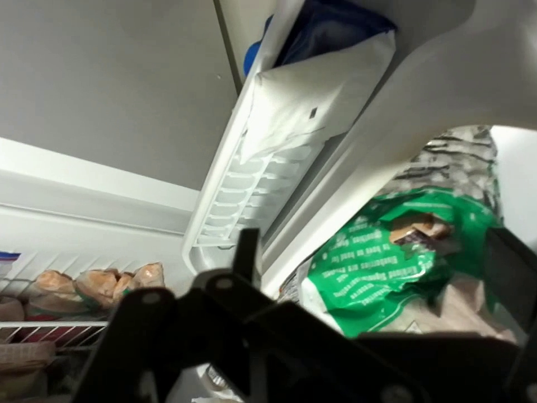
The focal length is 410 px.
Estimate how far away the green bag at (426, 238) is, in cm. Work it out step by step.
Real size ≈ 12.1 cm
Opposite edges: (318, 293), (487, 207)
Apparent size = √((487 − 318)² + (293 − 207)²) = 190 px
Distance from the camera = focal length × real size / apparent size = 410 × 12.1 / 190 = 26.1 cm
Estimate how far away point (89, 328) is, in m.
0.752
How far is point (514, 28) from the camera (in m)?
0.209
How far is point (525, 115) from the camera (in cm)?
17.8
